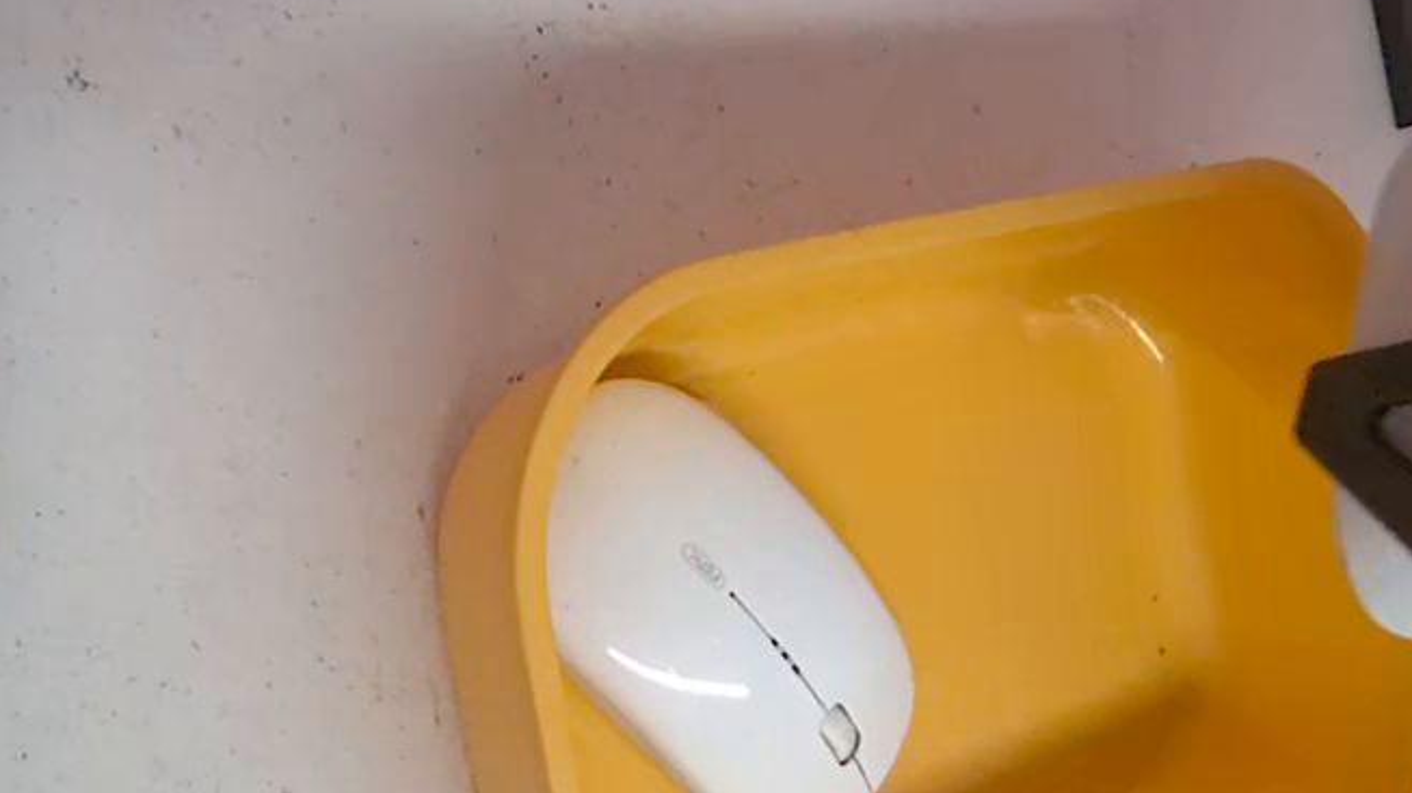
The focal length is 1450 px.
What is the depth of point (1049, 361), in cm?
37.7
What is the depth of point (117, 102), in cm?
25.9
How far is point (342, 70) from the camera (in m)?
0.281
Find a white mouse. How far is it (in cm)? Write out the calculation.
Pixel: (721, 619)
Endpoints: (614, 716), (817, 513)
Apparent size = sqrt((817 - 614)^2 + (716 - 513)^2) = 287 px
True size: about 6.0 cm
Depth = focal length * true size / apparent size = 1450 * 6.0 / 287 = 30.3 cm
